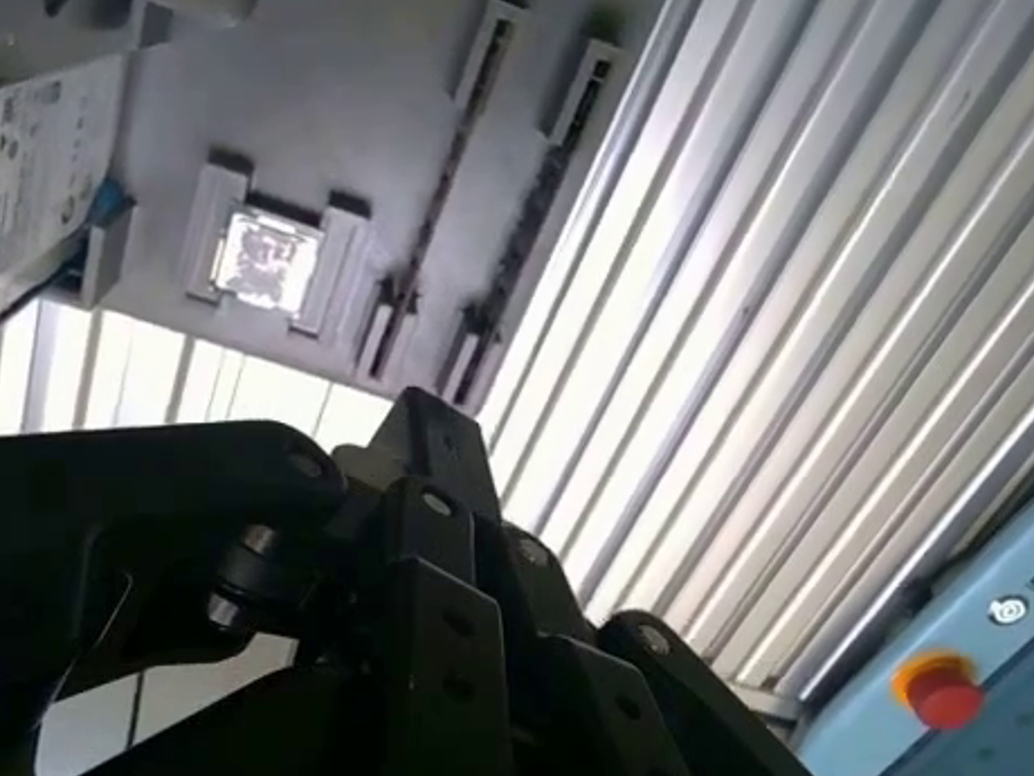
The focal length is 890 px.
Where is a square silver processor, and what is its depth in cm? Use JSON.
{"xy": [266, 257], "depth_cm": 33.8}
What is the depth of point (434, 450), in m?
0.139
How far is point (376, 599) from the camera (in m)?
0.099
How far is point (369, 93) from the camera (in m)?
0.317
